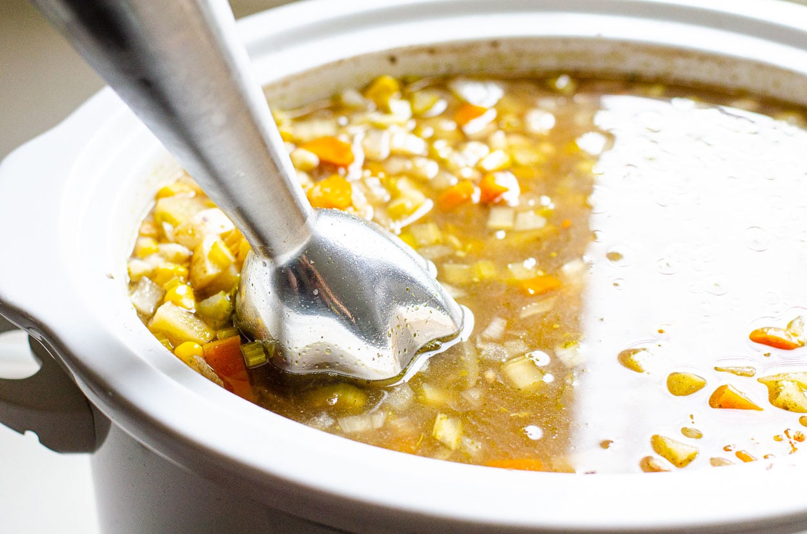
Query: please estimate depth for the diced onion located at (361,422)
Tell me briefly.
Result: That's 31 centimetres.
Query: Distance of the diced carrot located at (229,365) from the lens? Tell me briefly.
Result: Approximately 32 centimetres.
